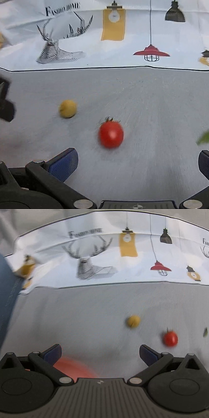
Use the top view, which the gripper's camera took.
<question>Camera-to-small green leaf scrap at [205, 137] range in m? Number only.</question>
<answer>0.211</answer>
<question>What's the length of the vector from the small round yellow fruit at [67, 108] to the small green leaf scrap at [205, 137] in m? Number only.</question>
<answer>0.193</answer>
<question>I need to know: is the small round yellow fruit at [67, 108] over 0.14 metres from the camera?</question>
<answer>Yes.</answer>
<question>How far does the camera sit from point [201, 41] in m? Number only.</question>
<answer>0.412</answer>
